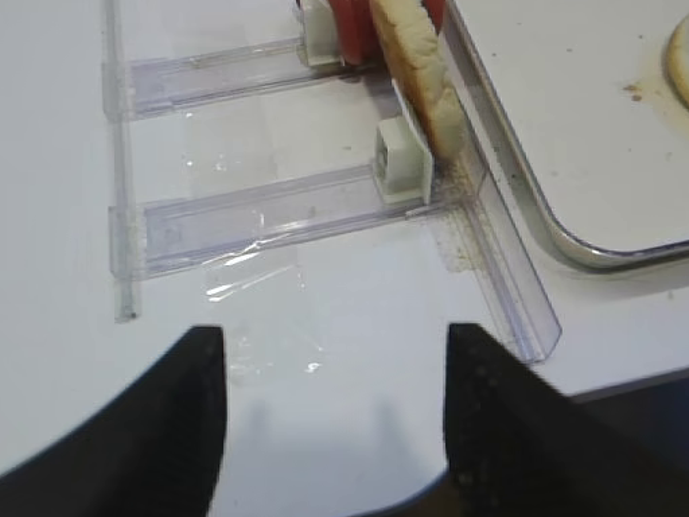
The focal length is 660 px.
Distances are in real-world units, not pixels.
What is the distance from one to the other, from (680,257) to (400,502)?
169mm

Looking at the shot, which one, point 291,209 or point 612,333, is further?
point 291,209

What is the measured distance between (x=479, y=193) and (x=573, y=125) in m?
0.066

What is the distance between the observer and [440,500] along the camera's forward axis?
26.5cm

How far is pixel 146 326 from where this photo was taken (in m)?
0.299

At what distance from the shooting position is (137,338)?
0.972 ft

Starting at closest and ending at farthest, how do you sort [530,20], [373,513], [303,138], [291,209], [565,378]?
[373,513] → [565,378] → [291,209] → [303,138] → [530,20]

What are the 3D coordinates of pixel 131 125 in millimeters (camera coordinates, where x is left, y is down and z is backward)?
(117, -73, -356)

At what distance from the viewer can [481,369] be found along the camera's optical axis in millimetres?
98

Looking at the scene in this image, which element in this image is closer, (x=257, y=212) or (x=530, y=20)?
(x=257, y=212)

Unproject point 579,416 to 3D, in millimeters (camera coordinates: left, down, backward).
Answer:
(-30, 20, -87)

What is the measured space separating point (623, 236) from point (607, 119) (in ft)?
0.235

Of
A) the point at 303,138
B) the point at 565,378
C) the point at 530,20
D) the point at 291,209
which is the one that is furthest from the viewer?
the point at 530,20

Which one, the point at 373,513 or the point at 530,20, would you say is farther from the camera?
the point at 530,20

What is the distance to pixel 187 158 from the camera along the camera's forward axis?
0.345 meters

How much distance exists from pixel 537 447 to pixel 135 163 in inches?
12.01

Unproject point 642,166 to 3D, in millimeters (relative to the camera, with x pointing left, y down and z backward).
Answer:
(-148, -46, -331)

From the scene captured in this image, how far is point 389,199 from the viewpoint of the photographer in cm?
32.5

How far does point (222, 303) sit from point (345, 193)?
83mm

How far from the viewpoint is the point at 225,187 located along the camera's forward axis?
335mm

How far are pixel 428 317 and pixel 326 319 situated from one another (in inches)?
1.81

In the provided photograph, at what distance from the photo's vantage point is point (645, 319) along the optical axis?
0.296 m

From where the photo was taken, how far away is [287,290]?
0.306 metres
